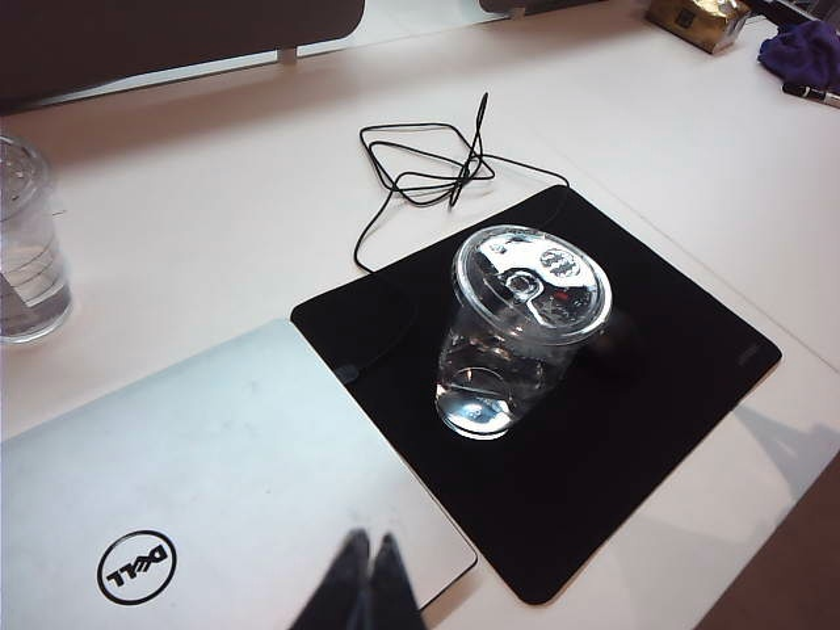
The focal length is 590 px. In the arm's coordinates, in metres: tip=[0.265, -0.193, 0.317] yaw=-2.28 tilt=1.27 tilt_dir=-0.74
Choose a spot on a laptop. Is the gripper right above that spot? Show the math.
Laptop: pixel (193, 499)
Going straight down, the gripper lands: below the picture
Offset right in the picture ≈ -0.102 m
Offset up in the picture ≈ 0.131 m
Picture right, in the arm's axes = (cos(yaw), sin(yaw)) = (cos(-2.28), sin(-2.28)) = (-0.651, -0.759)
Picture up, in the arm's axes = (-sin(yaw), cos(yaw)) = (0.759, -0.651)
Move = offset right × picture right + offset up × picture up = -0.102 × (-0.651, -0.759) + 0.131 × (0.759, -0.651) = (0.166, -0.008) m
Goal = tip + move = (0.265, -0.193) + (0.166, -0.008) = (0.431, -0.201) m
Length of the move = √(0.166² + (-0.008)²) = 0.166 m
Lined up (within 0.02 m)? 0.166 ≥ 0.02, so no
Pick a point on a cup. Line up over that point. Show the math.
Cup: pixel (532, 295)
Going straight down, the gripper lands: below the picture
Offset right in the picture ≈ 0.084 m
Offset up in the picture ≈ 0.211 m
Picture right, in the arm's axes = (cos(yaw), sin(yaw)) = (cos(-2.28), sin(-2.28)) = (-0.651, -0.759)
Picture up, in the arm's axes = (-sin(yaw), cos(yaw)) = (0.759, -0.651)
Move = offset right × picture right + offset up × picture up = 0.084 × (-0.651, -0.759) + 0.211 × (0.759, -0.651) = (0.105, -0.201) m
Goal = tip + move = (0.265, -0.193) + (0.105, -0.201) = (0.370, -0.394) m
Length of the move = √(0.105² + (-0.201)²) = 0.227 m
Lined up before the move (within 0.02 m)? 0.227 ≥ 0.02, so no
